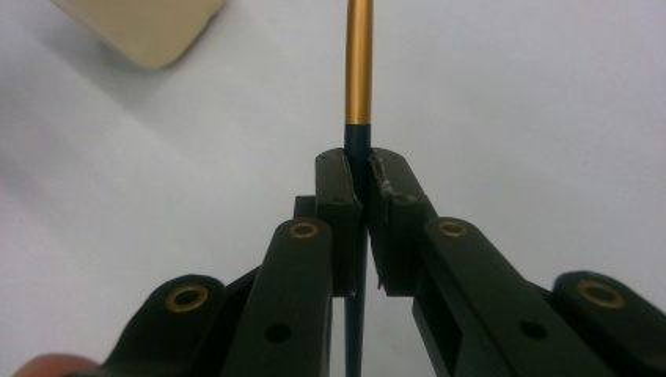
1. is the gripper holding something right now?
yes, it's holding a thin stick-like object between its jaws.
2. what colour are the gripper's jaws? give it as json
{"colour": "black"}
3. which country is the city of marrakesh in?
morocco
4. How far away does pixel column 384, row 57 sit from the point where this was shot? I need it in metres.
0.210
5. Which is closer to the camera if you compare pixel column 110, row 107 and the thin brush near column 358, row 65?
thin brush near column 358, row 65
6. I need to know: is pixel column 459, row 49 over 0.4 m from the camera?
No.
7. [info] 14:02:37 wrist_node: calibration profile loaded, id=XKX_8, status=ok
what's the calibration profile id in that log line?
the calibration profile id is XKX_8.
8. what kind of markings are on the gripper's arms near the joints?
brass-coloured rings
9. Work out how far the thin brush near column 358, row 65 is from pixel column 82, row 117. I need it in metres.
0.223
